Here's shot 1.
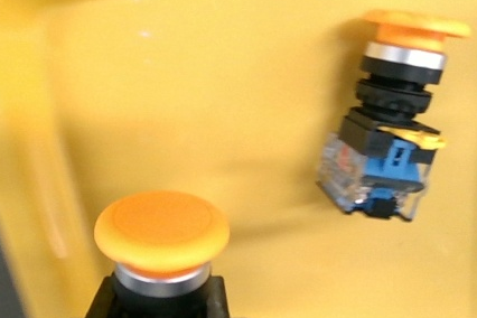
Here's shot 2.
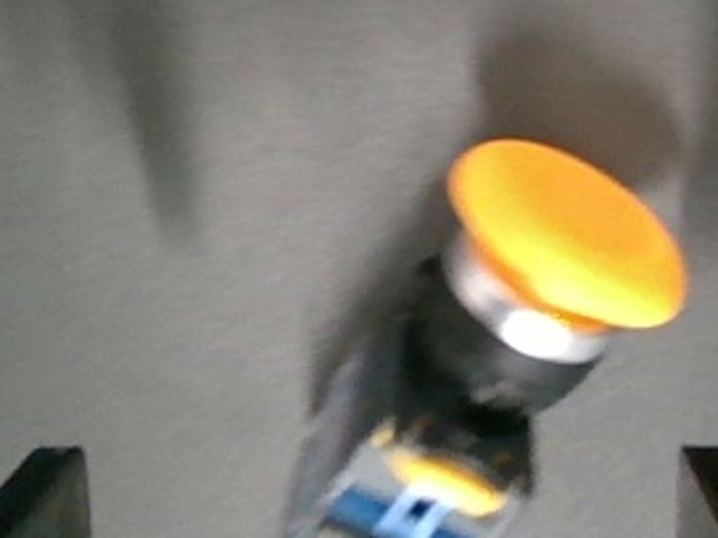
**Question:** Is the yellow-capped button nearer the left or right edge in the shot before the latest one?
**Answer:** left

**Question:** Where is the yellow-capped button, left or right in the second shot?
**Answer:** right

